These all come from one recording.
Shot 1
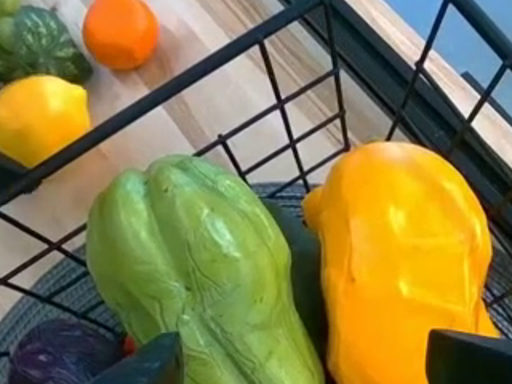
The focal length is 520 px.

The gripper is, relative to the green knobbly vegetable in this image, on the right.
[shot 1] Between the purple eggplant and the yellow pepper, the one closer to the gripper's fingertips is the yellow pepper.
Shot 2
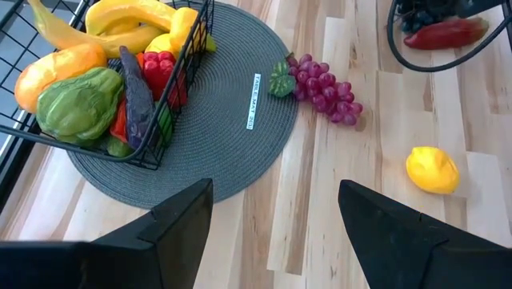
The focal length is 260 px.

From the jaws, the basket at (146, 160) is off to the left as seen in the photo.
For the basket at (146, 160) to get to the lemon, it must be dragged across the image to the right.
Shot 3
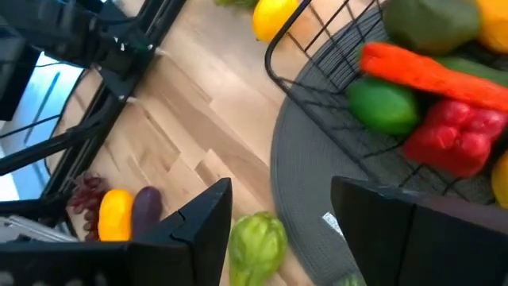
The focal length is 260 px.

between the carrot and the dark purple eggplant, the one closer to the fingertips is the carrot.
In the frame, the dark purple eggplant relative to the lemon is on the left.
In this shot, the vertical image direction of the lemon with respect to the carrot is up.
